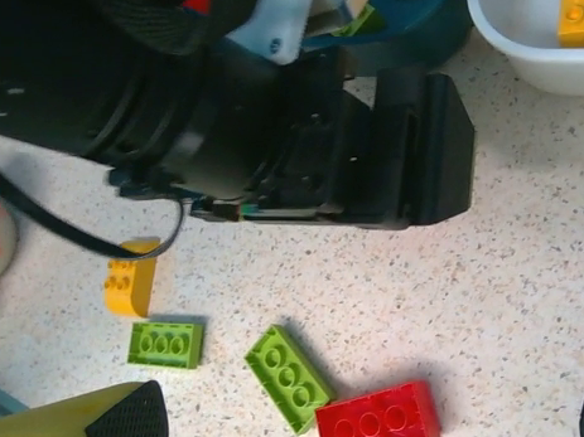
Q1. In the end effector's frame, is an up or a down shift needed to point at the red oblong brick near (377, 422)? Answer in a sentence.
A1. To aim directly at the red oblong brick near (377, 422), the end effector must shift, in its own frame, down.

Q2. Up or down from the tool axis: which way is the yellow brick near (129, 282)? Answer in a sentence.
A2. For pointing at the yellow brick near (129, 282), the required vertical shift in gripper coordinates is down.

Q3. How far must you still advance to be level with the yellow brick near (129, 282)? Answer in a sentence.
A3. The forward offset of the yellow brick near (129, 282) from the gripper's fingertips along the tool axis is 253 mm.

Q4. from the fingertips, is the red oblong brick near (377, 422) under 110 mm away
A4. no

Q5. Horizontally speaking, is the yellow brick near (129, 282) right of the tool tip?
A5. no

